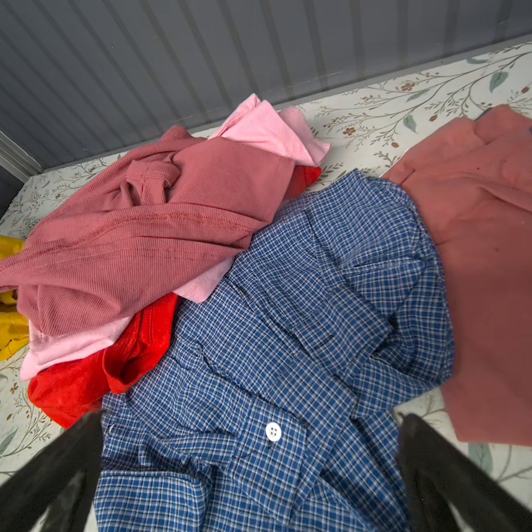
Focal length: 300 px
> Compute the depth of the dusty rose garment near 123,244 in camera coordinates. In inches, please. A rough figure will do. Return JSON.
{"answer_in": 10}
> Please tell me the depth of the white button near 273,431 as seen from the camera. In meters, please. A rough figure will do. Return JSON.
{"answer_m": 0.23}
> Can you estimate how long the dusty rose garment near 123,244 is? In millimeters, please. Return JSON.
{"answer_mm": 269}
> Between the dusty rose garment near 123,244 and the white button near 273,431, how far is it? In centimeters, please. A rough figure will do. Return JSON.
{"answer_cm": 19}
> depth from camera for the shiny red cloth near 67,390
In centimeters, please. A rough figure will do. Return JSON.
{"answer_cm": 28}
